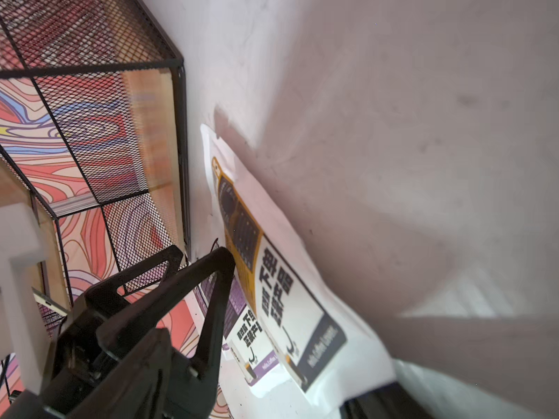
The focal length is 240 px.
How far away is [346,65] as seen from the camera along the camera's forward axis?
0.063 m

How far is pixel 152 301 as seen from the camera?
0.384ft

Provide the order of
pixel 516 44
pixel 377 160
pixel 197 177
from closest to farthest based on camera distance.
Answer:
pixel 516 44 → pixel 377 160 → pixel 197 177

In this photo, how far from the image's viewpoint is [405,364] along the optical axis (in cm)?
8.2

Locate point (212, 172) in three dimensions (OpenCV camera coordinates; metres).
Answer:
(-0.042, -0.021, 0.140)

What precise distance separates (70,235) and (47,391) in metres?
0.776

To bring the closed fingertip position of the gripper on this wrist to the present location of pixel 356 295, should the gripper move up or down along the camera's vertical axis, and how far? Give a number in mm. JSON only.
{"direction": "up", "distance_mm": 21}

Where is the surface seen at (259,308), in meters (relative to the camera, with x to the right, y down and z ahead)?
(-0.011, 0.046, 0.116)

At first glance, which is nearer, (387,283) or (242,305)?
(387,283)

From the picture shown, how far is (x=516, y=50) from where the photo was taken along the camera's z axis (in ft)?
0.137

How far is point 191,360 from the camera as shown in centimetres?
12.7

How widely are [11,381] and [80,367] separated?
2.429ft

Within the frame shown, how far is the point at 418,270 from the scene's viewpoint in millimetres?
68

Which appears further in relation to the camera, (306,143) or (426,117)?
(306,143)

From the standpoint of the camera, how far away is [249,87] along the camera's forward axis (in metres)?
0.097

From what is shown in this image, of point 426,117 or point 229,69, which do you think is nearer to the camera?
point 426,117

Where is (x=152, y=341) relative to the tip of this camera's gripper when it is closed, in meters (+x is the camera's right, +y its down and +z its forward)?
(-0.036, -0.007, -0.015)

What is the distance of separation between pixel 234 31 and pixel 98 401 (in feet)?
0.403

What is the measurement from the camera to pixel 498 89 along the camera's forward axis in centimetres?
4.5

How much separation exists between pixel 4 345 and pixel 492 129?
0.212 meters

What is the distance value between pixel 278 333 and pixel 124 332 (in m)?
0.072

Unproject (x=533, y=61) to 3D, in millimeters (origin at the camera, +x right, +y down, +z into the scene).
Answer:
(39, -21, 41)

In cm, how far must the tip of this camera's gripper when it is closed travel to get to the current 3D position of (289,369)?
2.0

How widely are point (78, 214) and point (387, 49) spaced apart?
941mm

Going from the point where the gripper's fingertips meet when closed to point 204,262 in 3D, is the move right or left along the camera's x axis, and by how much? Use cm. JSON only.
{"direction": "left", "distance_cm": 4.1}

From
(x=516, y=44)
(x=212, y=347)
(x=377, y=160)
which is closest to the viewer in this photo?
(x=516, y=44)

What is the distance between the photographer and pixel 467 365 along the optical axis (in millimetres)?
66
